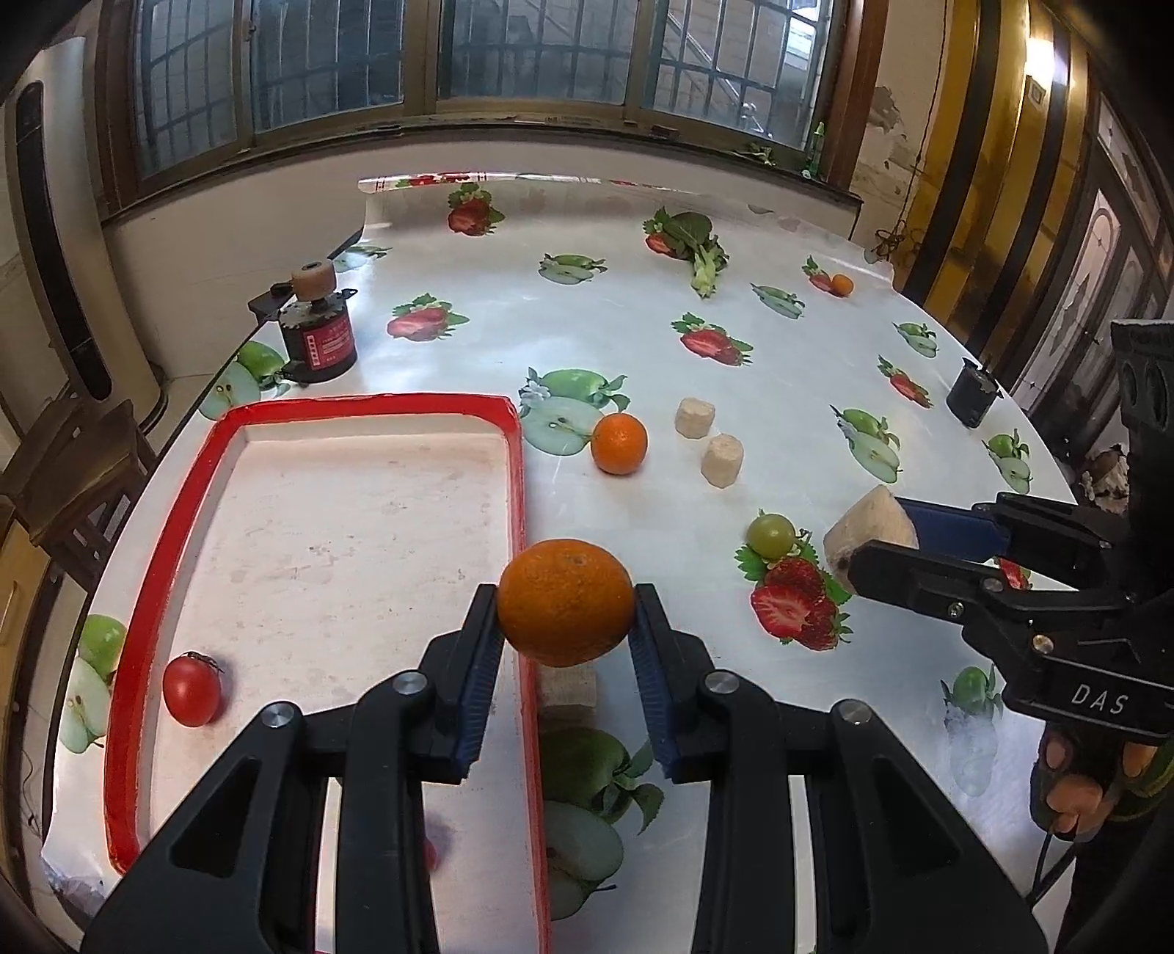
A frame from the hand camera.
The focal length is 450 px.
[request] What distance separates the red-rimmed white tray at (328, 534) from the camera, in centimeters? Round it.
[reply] 23 centimeters
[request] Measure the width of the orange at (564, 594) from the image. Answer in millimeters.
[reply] 35 millimeters
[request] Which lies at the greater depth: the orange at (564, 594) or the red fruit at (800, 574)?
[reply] The red fruit
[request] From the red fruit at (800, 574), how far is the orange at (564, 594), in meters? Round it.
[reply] 0.20 meters
